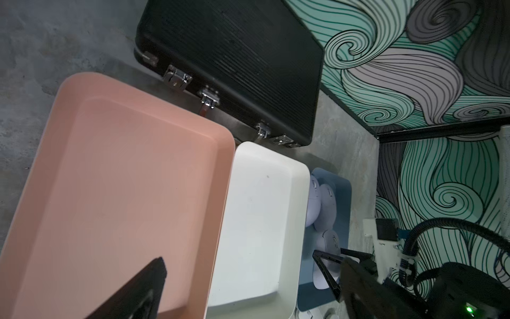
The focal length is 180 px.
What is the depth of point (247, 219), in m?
0.321
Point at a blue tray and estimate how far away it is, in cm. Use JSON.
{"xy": [312, 297], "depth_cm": 38.7}
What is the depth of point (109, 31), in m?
0.214
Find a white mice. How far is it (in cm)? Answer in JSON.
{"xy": [314, 193], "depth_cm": 38.9}
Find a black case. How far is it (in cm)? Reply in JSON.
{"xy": [248, 52], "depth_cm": 25.7}
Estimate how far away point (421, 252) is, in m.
0.593
